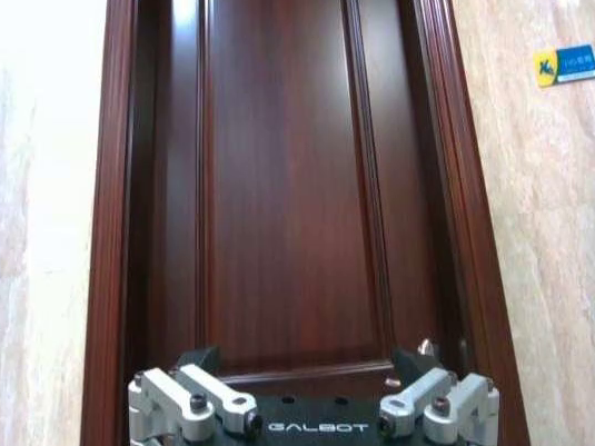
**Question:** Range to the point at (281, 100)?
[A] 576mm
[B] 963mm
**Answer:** B

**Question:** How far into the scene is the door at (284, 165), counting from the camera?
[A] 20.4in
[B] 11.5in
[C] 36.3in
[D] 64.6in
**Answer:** C

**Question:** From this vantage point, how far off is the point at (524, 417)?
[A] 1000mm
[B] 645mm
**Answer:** B

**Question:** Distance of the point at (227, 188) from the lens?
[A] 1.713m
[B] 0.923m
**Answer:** B

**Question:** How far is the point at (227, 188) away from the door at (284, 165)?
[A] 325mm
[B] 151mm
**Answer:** B

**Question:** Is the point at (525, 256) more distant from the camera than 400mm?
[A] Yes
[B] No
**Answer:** A

